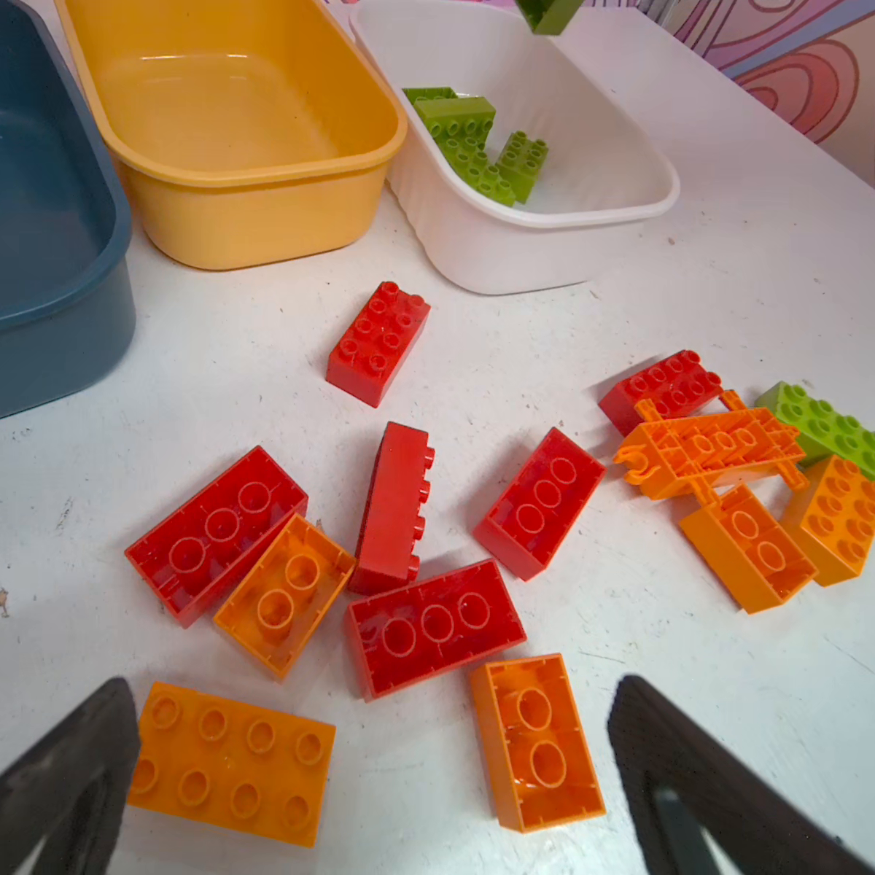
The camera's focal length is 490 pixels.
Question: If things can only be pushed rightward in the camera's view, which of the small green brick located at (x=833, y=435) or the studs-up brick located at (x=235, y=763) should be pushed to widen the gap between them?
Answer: the small green brick

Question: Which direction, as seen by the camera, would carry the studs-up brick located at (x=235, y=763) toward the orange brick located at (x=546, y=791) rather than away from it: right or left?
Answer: right

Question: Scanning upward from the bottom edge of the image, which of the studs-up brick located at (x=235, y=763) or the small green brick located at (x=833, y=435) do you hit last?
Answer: the small green brick

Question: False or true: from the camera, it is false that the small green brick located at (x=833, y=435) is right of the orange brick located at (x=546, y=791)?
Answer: false

